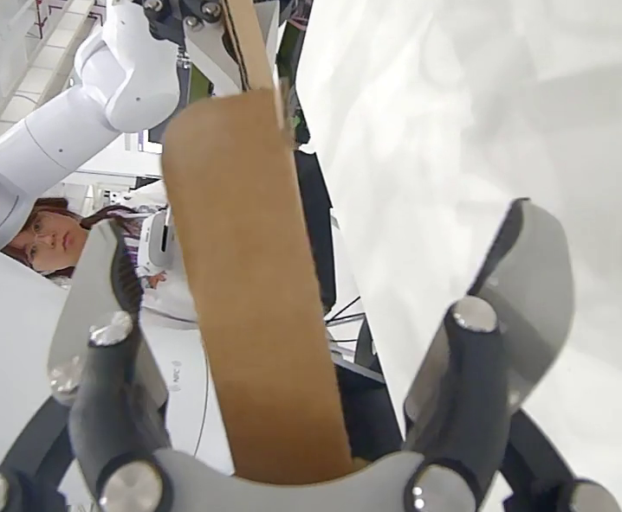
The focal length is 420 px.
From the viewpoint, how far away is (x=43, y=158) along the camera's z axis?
0.513 meters

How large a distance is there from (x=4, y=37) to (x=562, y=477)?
7.176 meters

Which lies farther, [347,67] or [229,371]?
[347,67]

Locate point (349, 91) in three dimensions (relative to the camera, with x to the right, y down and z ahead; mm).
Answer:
(50, -216, 515)

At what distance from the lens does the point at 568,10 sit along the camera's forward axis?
21.1 centimetres

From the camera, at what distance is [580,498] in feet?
0.235

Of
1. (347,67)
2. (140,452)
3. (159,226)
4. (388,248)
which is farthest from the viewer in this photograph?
(159,226)

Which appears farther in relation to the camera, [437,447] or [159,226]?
[159,226]

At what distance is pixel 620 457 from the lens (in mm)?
205

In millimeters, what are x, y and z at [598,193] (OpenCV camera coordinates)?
(150, -33, 208)

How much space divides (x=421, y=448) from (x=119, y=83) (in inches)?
19.76

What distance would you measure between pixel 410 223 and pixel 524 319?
0.316m

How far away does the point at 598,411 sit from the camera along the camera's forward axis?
0.216 metres

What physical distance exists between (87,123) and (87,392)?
51.9 cm

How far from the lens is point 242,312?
0.283 feet

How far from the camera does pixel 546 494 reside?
0.249 feet

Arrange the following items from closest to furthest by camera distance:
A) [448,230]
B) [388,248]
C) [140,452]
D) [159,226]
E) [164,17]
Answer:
[140,452] < [164,17] < [448,230] < [388,248] < [159,226]

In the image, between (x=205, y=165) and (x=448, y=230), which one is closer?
(x=205, y=165)

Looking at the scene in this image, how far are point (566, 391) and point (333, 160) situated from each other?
42.1cm

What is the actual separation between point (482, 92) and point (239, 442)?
0.941ft

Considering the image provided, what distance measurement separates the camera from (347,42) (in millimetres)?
516

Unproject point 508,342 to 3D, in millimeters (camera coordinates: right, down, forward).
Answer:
(37, 16, 78)

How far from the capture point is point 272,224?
3.29 inches
